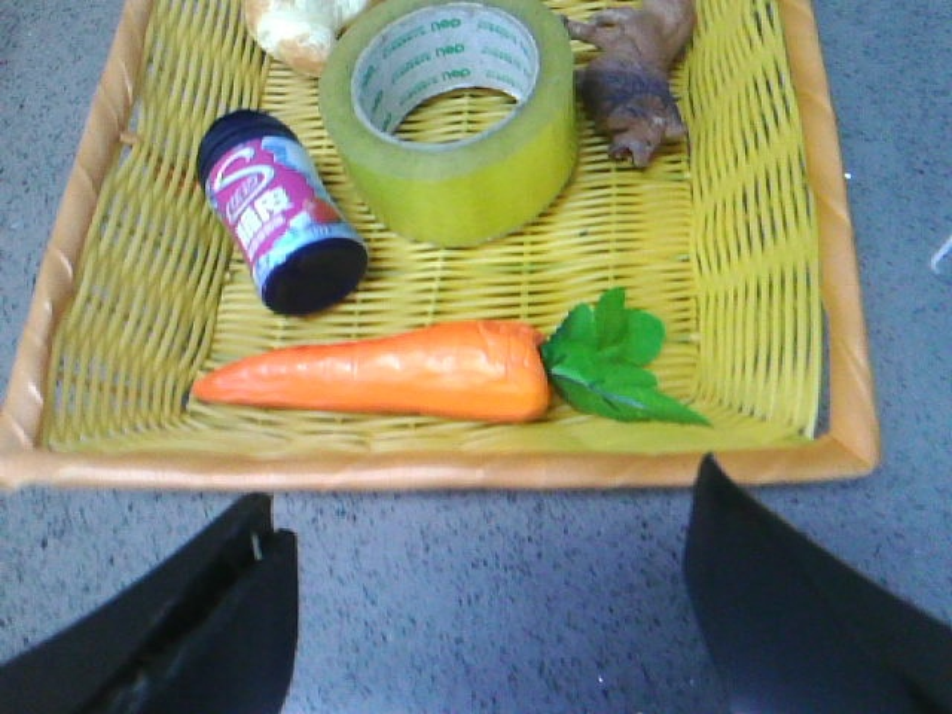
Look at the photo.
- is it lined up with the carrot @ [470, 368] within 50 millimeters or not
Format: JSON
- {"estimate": true}
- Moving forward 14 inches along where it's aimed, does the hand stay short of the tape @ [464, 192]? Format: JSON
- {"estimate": false}
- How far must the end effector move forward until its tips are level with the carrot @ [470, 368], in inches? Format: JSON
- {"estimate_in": 5.9}
